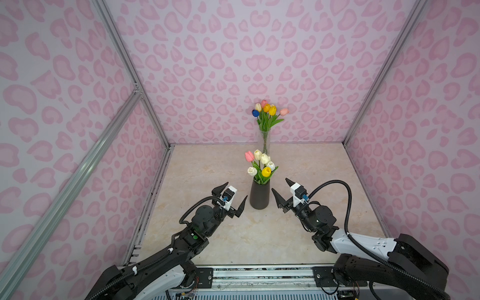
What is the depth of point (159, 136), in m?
1.171
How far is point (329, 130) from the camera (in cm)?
120.3
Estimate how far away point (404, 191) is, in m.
0.845
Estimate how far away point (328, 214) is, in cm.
59.9
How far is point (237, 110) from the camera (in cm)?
107.1
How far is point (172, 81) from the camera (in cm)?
94.0
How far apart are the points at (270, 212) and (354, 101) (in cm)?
76.3
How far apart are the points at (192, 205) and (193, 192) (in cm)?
50.2
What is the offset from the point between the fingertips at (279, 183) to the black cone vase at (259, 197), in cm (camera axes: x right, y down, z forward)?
-6.6, 9.1, 17.8
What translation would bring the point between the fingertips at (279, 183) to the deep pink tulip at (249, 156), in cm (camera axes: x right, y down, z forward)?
-11.7, -10.9, 1.5
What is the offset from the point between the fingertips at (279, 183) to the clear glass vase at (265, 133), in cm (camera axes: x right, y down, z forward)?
-2.8, -24.1, 29.1
